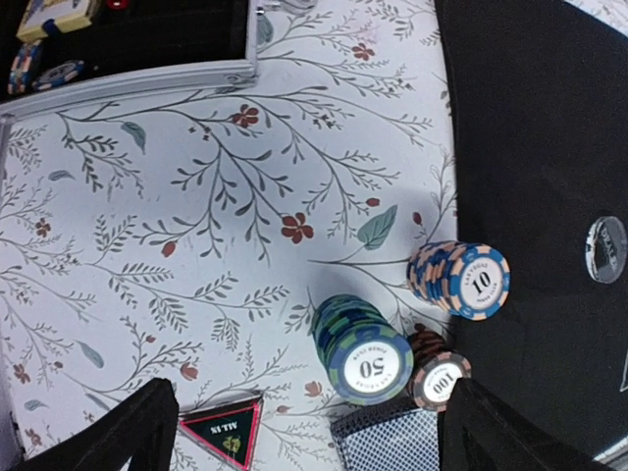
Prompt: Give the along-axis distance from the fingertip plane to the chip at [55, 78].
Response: 0.123 meters

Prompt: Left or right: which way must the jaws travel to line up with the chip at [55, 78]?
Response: left

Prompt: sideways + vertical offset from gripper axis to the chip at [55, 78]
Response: 0.168 meters to the left, 0.109 meters up

